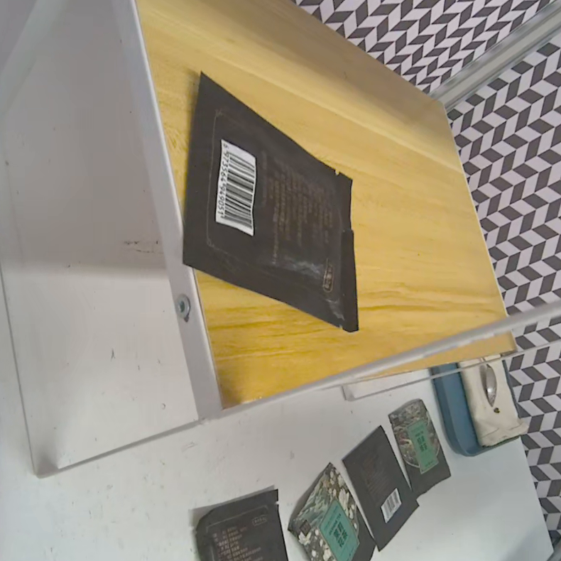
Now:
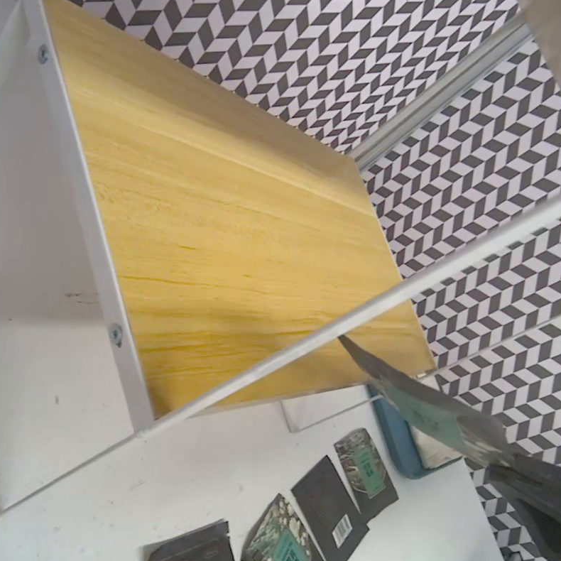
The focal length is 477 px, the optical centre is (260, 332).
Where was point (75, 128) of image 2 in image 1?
[148, 59]
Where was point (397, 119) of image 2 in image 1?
[486, 57]
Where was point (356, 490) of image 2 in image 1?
[408, 464]
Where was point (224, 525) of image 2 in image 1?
[273, 492]
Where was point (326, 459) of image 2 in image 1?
[379, 429]
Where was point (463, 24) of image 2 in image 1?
out of view
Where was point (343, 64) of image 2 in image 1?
out of view
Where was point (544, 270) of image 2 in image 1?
out of view
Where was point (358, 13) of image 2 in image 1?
out of view
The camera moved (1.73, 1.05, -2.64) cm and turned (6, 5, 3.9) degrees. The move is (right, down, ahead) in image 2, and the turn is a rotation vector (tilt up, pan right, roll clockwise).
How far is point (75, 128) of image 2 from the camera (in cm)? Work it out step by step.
In image 1: (148, 59)
Lens distortion: small, but non-square pixels can throw off triangulation
Estimated depth: about 20.1 cm
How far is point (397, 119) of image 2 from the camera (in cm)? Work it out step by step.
In image 1: (486, 57)
Lens distortion: small, but non-square pixels can throw off triangulation
Estimated depth: about 85.0 cm
